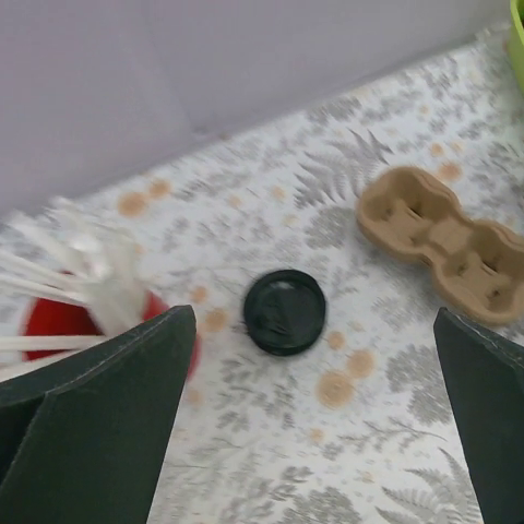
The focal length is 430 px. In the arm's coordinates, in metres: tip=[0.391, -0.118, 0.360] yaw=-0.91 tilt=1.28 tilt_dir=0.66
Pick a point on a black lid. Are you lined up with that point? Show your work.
Black lid: pixel (285, 308)
Going straight down, the gripper lands at: (318, 406)
Error right in the image ≈ -0.037 m
Error up in the image ≈ 0.100 m
Image right, in the arm's axes = (cos(yaw), sin(yaw)) = (cos(-0.91), sin(-0.91)) = (0.614, -0.790)
Image up, in the arm's axes = (-sin(yaw), cos(yaw)) = (0.790, 0.614)
Move = error right * image right + error up * image up = -0.037 * (0.614, -0.790) + 0.100 * (0.790, 0.614) = (0.056, 0.091) m
Goal = tip + move = (0.391, -0.118) + (0.056, 0.091) = (0.447, -0.027) m
Distance to move = sqrt(0.056^2 + 0.091^2) = 0.107 m
Lined up (within 0.02 m)? 0.107 >= 0.02, so no
